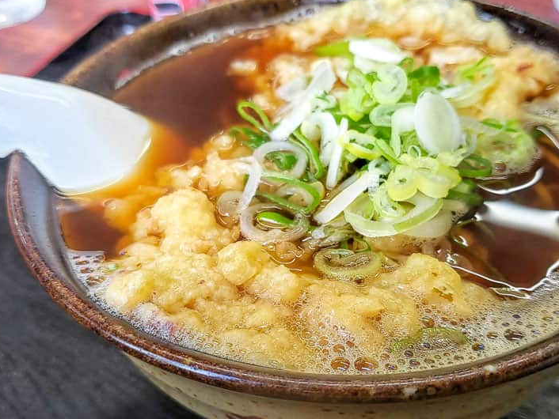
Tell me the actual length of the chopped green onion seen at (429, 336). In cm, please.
1.9 cm
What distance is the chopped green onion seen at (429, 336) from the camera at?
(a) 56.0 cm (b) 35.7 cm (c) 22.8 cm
(c)
